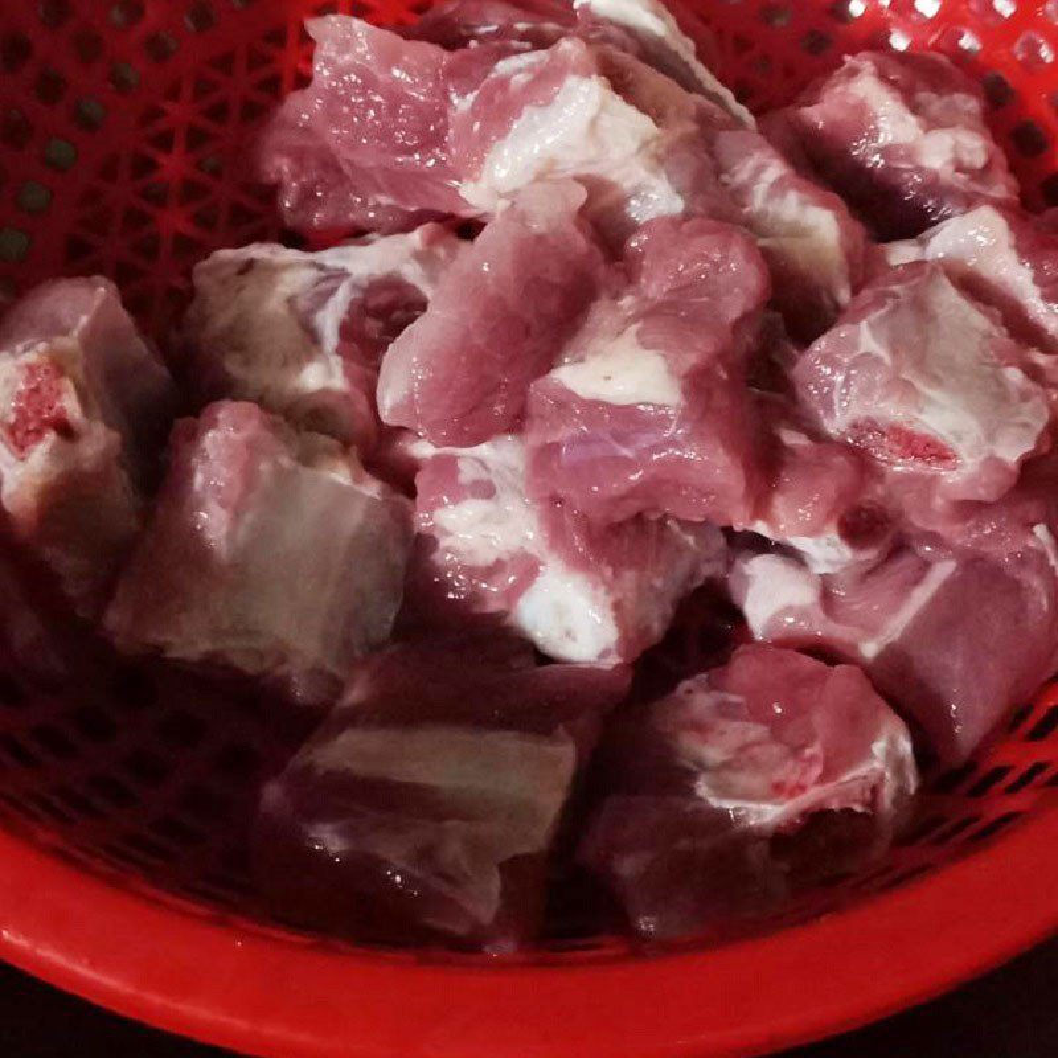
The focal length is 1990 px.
> Work out how far the raw pork chunk near (483, 131) is from the camera's viewpoint.
Options: 31.3 inches | 19.7 inches | 12.4 inches
12.4 inches
> the depth at the surface at (616, 188)?
Options: 23.1 inches | 12.4 inches
12.4 inches
> what depth is the surface at (405, 269) at
Options: 22.0 inches | 13.0 inches | 7.7 inches | 37.4 inches
13.0 inches
> the camera and the surface at (536, 680) more than 30 inches apart?
Options: Yes | No
No
> What's the camera depth reading for the surface at (651, 835)?
Options: 15.9 inches | 8.1 inches | 11.4 inches | 22.3 inches
11.4 inches
